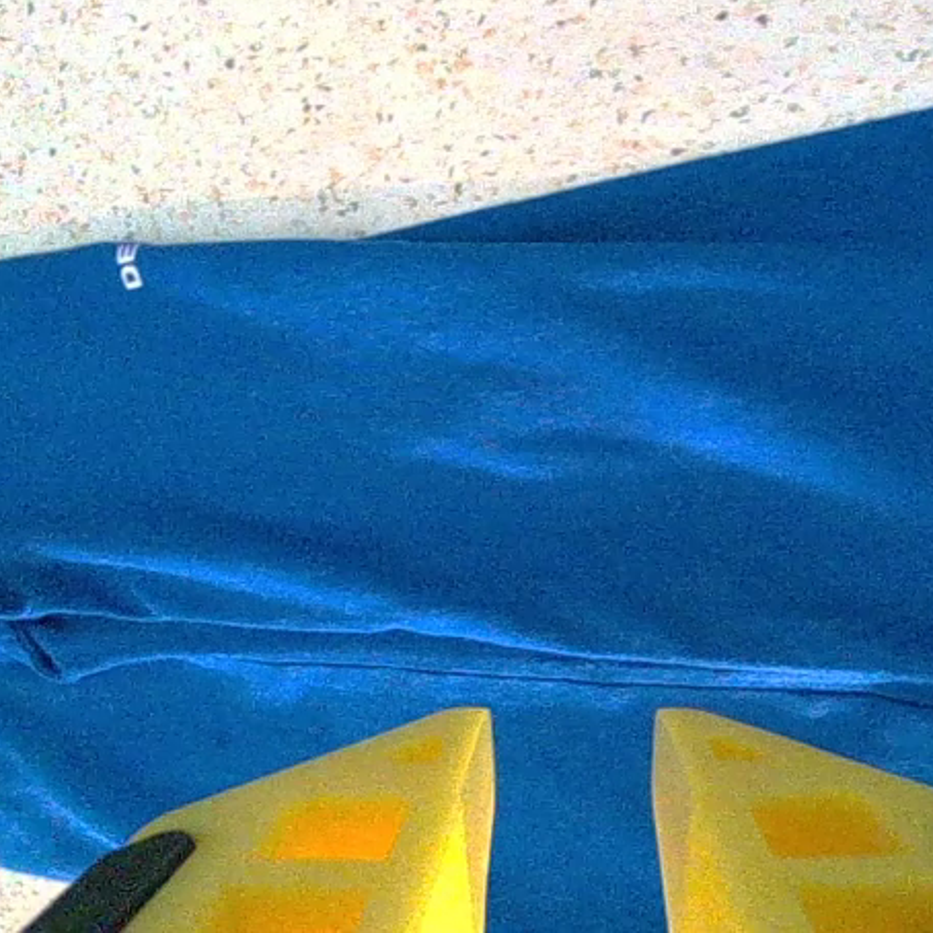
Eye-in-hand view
Along the approach direction, how far is the blue cloth at 814,438 past the fingertips? Round it. Answer: 9 cm
Sideways, where's the blue cloth at 814,438 compared to the fingertips? Round it. Answer: 5 cm right
